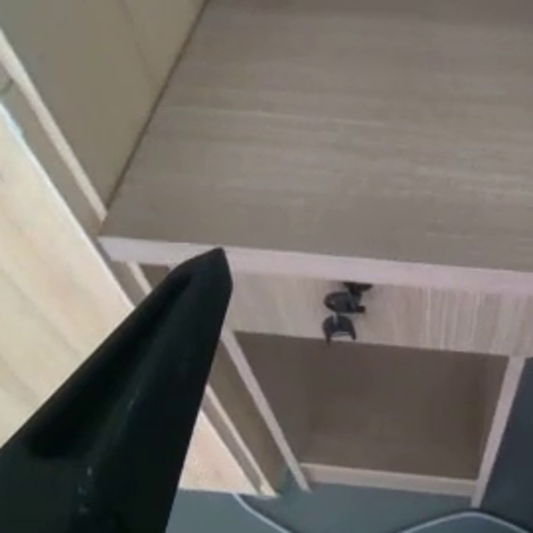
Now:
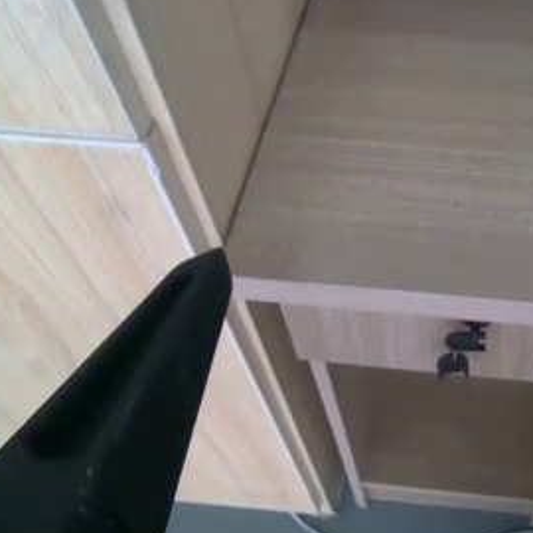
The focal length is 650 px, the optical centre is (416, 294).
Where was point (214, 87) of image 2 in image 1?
[87, 53]
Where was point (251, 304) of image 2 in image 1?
[145, 268]
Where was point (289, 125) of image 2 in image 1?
[183, 97]
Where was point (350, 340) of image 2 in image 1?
[245, 305]
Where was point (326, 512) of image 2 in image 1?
[268, 493]
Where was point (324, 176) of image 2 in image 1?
[211, 144]
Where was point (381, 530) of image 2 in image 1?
[323, 511]
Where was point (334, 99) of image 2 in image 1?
[230, 73]
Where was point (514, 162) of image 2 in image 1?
[397, 132]
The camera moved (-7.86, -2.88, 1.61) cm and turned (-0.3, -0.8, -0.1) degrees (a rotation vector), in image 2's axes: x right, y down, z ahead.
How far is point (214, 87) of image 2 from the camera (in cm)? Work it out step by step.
Match in image 1: (87, 53)
Lens distortion: small
Corrected for the turn = (87, 53) rotated by (0.3, 0.8, 0.1) degrees = (98, 50)
Shift in x = 98 − 214 = -116 px
Pixels from centre = 98 − 416 = -318 px
Depth = (focal length × move right − pixels from centre × move ahead) ÷ shift = (650 × (-7.86) − (-318) × 1.61) ÷ (-116) = (-5109 − (-511.98)) ÷ (-116) = -4597.02 ÷ (-116) = 39.6 cm
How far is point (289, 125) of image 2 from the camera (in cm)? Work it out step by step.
Match in image 1: (183, 97)
Lens distortion: small
Corrected for the turn = (183, 97) rotated by (0.3, 0.8, 0.1) degrees = (193, 94)
Shift in x = 193 − 289 = -96 px
Pixels from centre = 193 − 416 = -223 px
Depth = (focal length × move right − pixels from centre × move ahead) ÷ shift = (650 × (-7.86) − (-223) × 1.61) ÷ (-96) = (-5109 − (-359.03)) ÷ (-96) = -4749.97 ÷ (-96) = 49.5 cm
